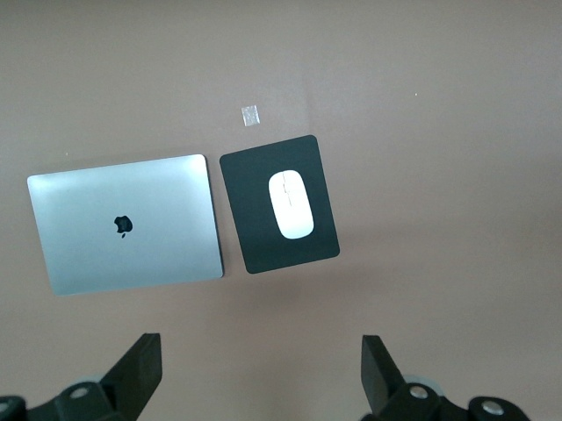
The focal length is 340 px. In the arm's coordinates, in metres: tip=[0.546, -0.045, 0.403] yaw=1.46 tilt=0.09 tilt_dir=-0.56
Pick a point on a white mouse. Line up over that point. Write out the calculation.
White mouse: pixel (287, 192)
Spot straight below the gripper: (287, 209)
Gap right in the picture ~ 0.001 m
Gap up in the picture ~ 0.028 m
Picture right, in the arm's axes = (cos(yaw), sin(yaw)) = (cos(1.46), sin(1.46)) = (0.111, 0.994)
Picture up, in the arm's axes = (-sin(yaw), cos(yaw)) = (-0.994, 0.111)
Move = gap right * picture right + gap up * picture up = 0.001 * (0.111, 0.994) + 0.028 * (-0.994, 0.111) = (-0.028, 0.004) m
New position = tip + move = (0.546, -0.045) + (-0.028, 0.004) = (0.518, -0.041) m
Length of the move = sqrt((-0.028)**2 + 0.004**2) = 0.028 m
Lined up already (within 0.02 m)? 0.028 >= 0.02, so no
